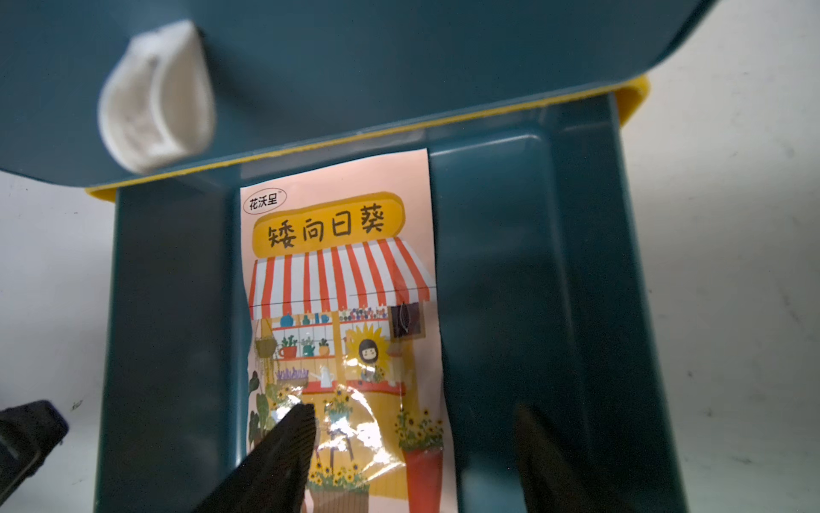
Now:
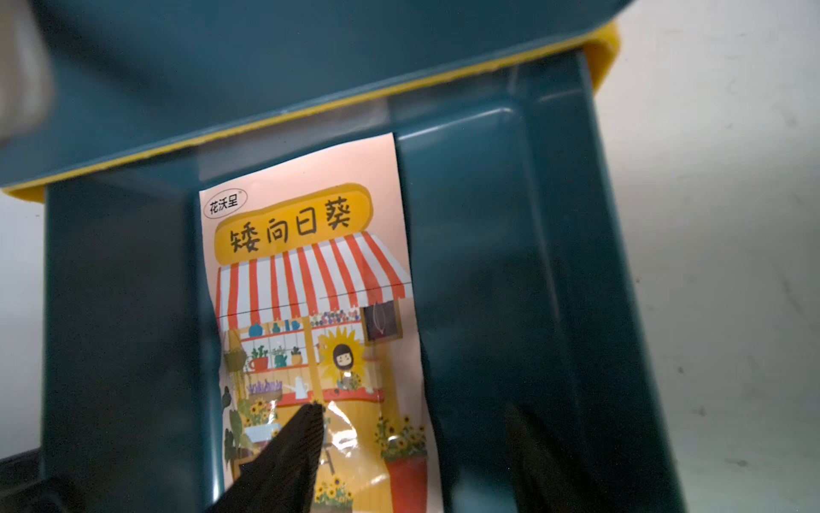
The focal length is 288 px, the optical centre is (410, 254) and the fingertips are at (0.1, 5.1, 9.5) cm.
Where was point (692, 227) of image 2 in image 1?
[702, 244]
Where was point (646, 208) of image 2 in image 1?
[660, 225]
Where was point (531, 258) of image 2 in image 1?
[547, 267]
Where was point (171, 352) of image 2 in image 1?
[205, 334]
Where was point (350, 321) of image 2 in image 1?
[378, 319]
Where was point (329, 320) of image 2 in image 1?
[357, 316]
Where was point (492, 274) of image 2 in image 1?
[511, 280]
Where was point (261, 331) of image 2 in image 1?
[291, 322]
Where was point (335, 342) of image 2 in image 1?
[362, 337]
